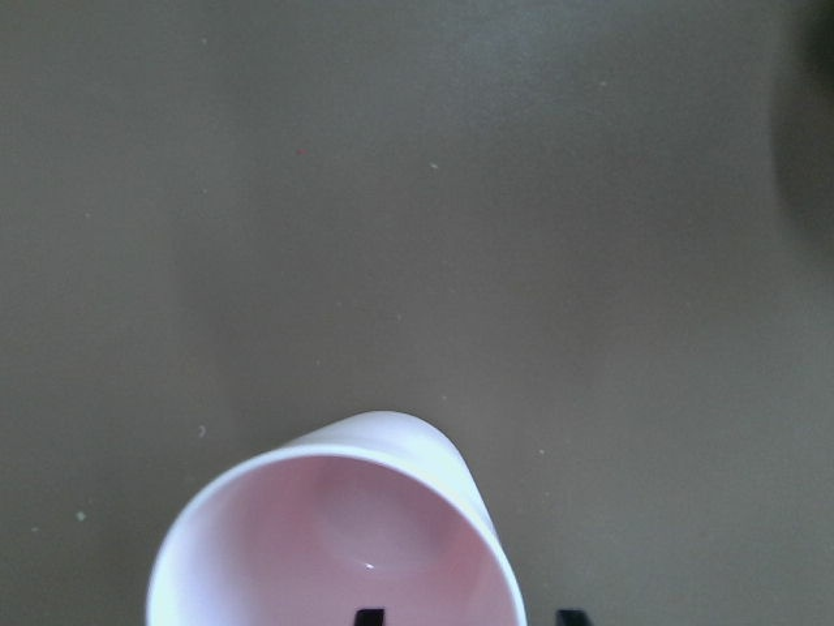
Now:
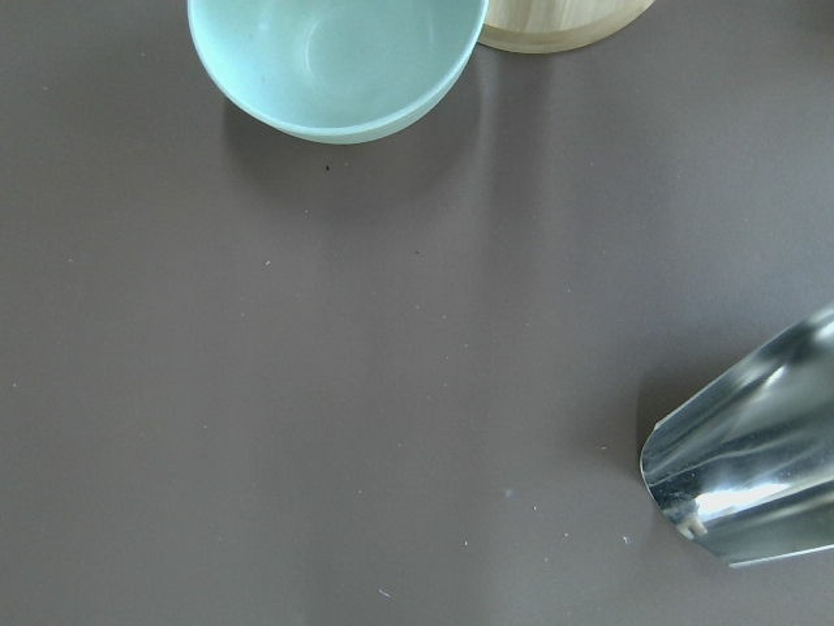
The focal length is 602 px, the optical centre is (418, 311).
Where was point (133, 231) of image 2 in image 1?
[646, 394]
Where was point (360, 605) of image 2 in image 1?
out of view
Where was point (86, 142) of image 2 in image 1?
[532, 254]
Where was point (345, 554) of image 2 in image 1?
out of view
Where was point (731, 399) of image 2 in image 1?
out of view
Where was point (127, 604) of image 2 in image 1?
out of view
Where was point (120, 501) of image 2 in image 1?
out of view
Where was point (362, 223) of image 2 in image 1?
out of view
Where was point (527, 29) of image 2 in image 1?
out of view
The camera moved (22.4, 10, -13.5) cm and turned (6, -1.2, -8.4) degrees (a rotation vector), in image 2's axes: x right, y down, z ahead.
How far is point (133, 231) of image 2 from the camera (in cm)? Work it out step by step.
Same point in image 1: (646, 394)
Lens distortion: small
Corrected for the turn = (646, 394) rotated by (-6, 1.2, 8.4) degrees = (646, 495)
Parallax in x = 646 - 133 = 513 px
Pixels from centre = 646 - 418 = 228 px
Depth = (focal length * move right - pixels from centre * move ahead) / parallax = (602 * 22.4 - 228 * (-13.5)) / 513 = (13484.8 - (-3078)) / 513 = 16562.8 / 513 = 32.3 cm
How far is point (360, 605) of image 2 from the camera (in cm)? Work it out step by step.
Same point in image 1: out of view, so can't triangulate
Depth ≈ 29.6 cm
